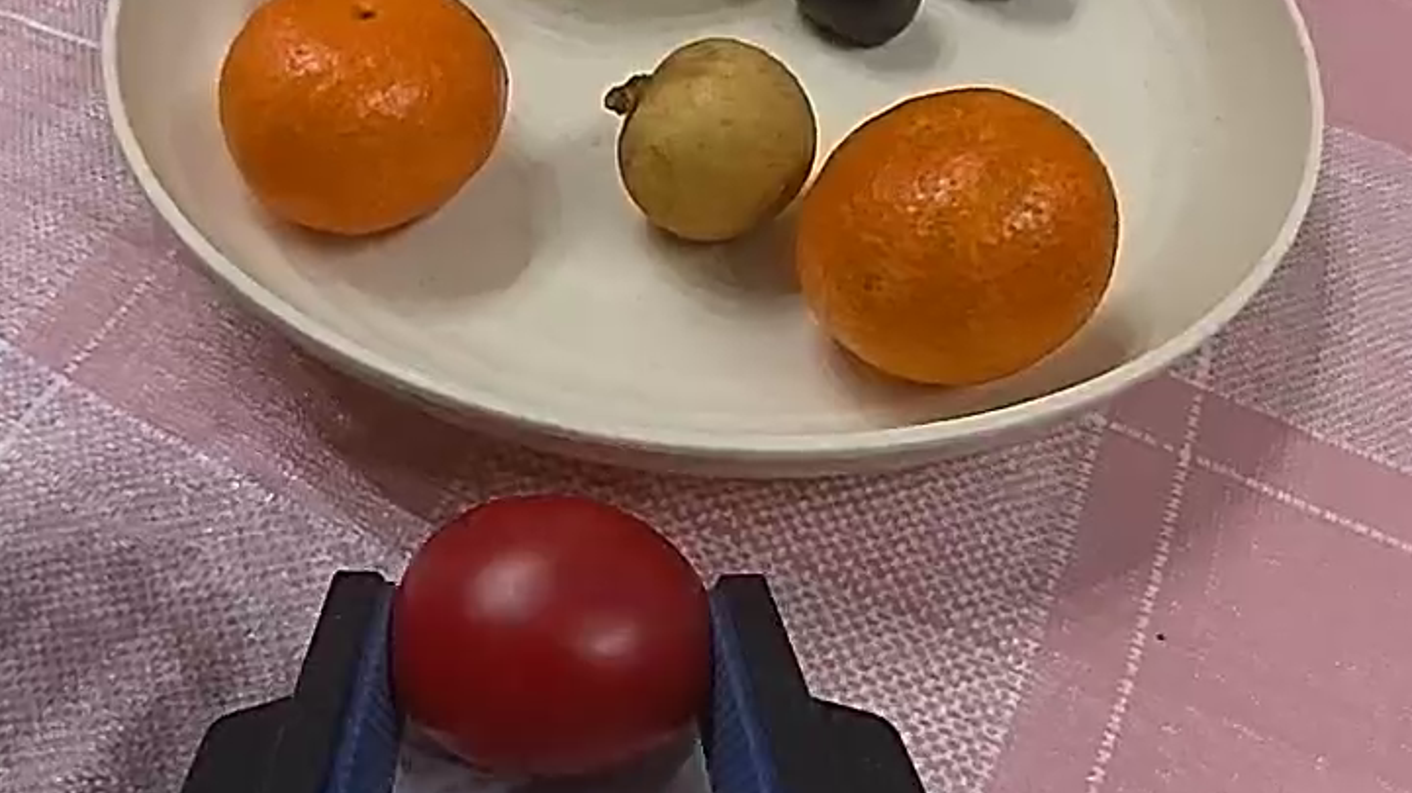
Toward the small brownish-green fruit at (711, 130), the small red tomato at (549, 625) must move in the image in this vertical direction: up.
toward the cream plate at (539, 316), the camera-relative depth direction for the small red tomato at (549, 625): farther
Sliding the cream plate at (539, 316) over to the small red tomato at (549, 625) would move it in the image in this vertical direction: down.
